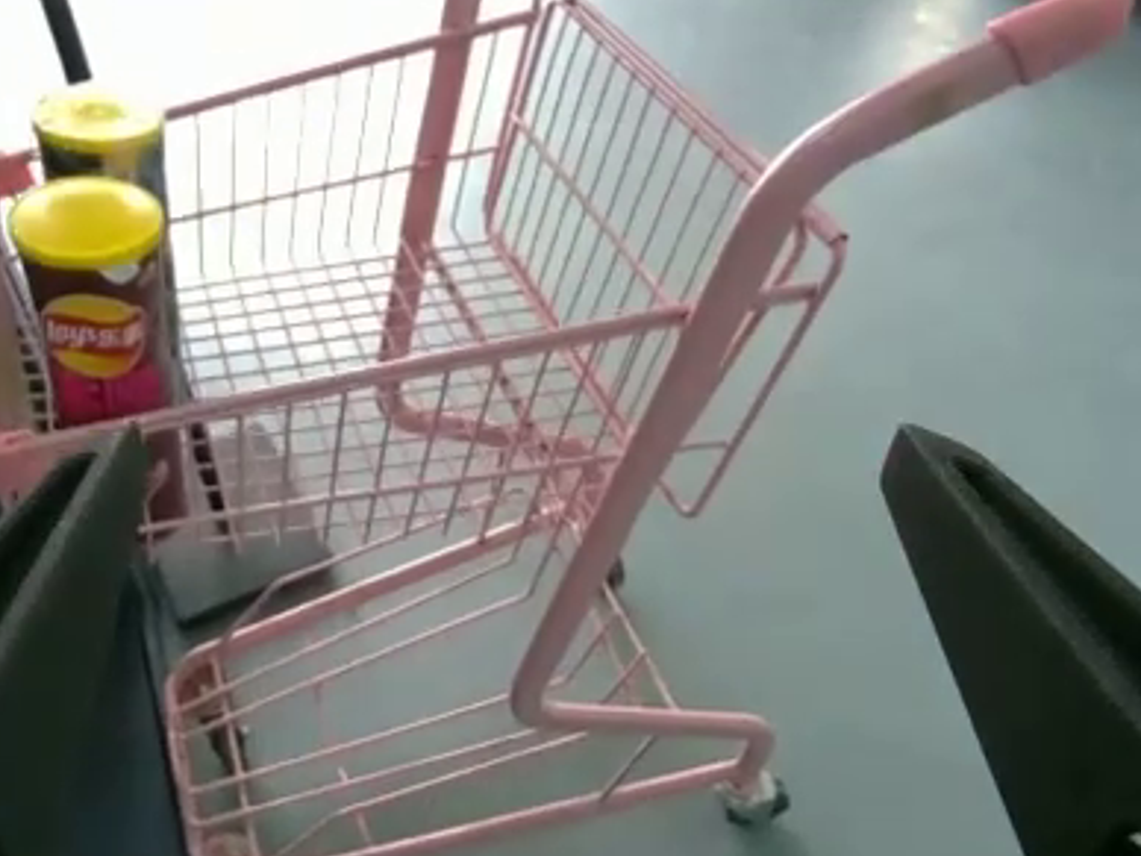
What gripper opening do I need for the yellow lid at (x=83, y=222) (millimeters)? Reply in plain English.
Probably around 67 mm.

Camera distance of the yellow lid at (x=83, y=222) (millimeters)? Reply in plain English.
I'd estimate 436 mm.

